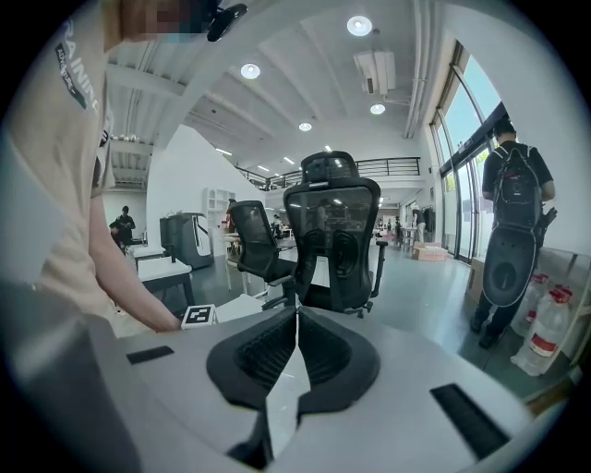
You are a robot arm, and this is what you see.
Is the point at column 407, row 139 farther from the camera than the point at column 293, row 293, or is it the other way around?
[A] the point at column 293, row 293
[B] the point at column 407, row 139
Answer:
[B]
depth from camera for the point at column 349, row 150
[A] 5.26 m
[B] 3.52 m
Answer:
[A]
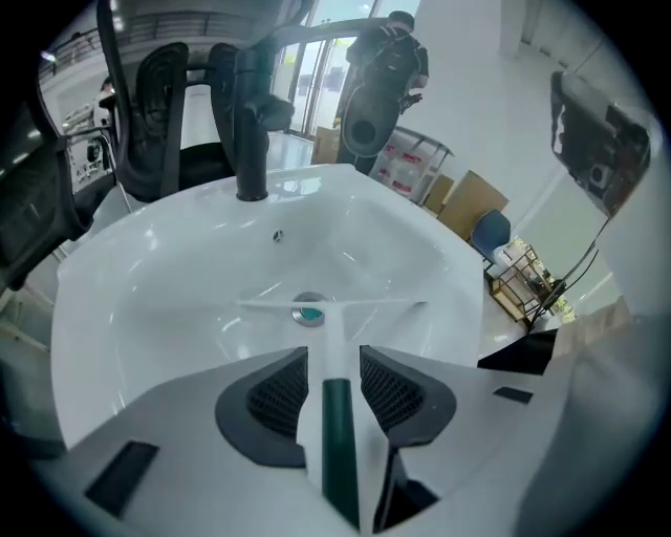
Is the point at column 240, row 205 farther from the camera than the point at column 410, row 238, or is it the other way around?
[A] the point at column 240, row 205
[B] the point at column 410, row 238
Answer:
[B]
depth from camera for the point at column 430, row 145
[A] 1.21 m
[B] 0.59 m
Answer:
[A]
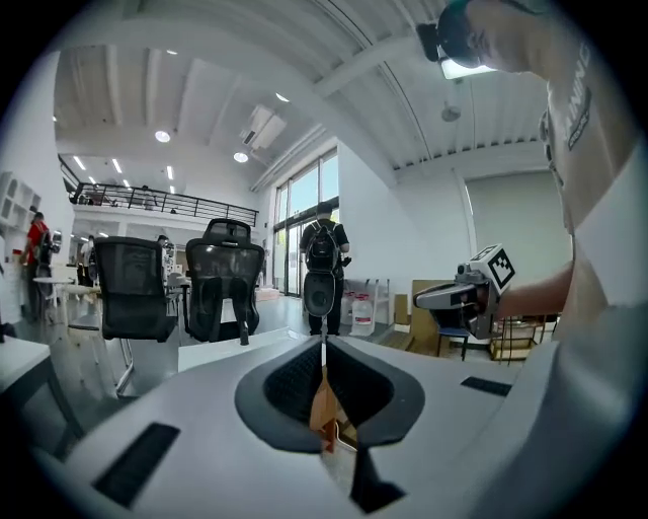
Is the office chair at pixel column 228, row 280 farther from the camera than the point at column 333, row 250, or is it the other way around?
[A] the point at column 333, row 250
[B] the office chair at pixel column 228, row 280
Answer:
[A]
depth from camera for the point at column 260, row 142
[A] 19.79 m
[B] 4.13 m
[C] 9.04 m
Answer:
[B]
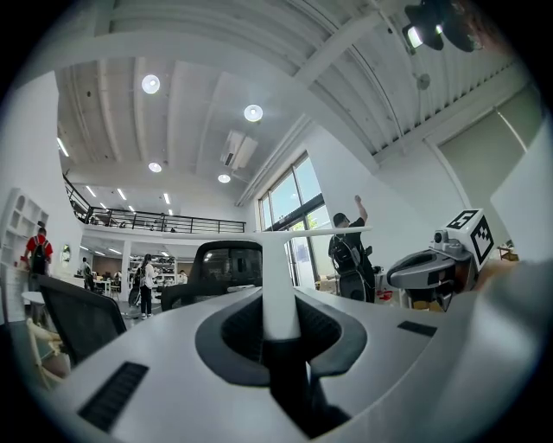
Is the point at column 347, row 113 farther from the camera than the point at column 317, row 190, or is it the other way around?
[A] the point at column 347, row 113
[B] the point at column 317, row 190
Answer:
[B]
depth from camera for the point at column 163, row 163
[A] 7.92 m
[B] 4.51 m
Answer:
[B]
